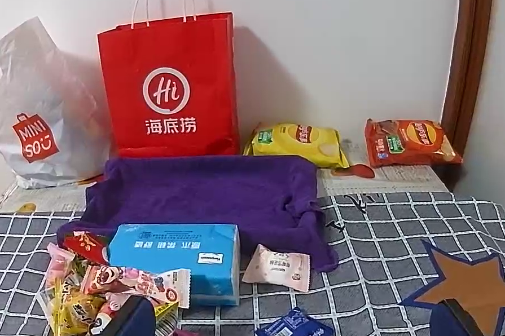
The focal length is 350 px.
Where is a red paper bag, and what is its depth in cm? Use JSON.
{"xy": [168, 73], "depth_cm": 52.3}
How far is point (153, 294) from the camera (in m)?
0.32
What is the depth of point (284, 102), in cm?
69.2
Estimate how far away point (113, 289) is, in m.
0.32
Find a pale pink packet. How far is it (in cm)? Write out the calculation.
Location: (268, 266)
Opposite edges: (249, 263), (309, 273)
Apparent span = sqrt((309 - 249)**2 + (273 - 263)**2) = 61 px
Real span ~ 7.4 cm
Depth = focal length * real span / apparent span = 350 * 7.4 / 61 = 42.5 cm
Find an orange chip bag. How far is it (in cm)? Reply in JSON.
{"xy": [394, 142], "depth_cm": 66.3}
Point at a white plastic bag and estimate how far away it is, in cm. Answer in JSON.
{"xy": [49, 126], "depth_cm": 50.1}
